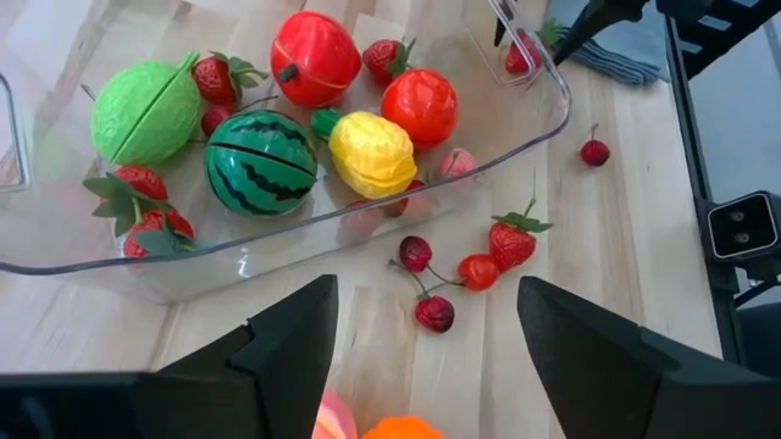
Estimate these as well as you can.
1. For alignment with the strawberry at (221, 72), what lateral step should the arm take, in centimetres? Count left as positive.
12.0
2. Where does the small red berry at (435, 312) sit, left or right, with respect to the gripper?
right
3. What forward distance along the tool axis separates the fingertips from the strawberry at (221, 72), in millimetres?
170
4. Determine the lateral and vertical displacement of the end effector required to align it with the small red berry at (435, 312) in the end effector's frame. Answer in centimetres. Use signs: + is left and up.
(-1.4, -7.6)
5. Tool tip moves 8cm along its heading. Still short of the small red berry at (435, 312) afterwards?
yes
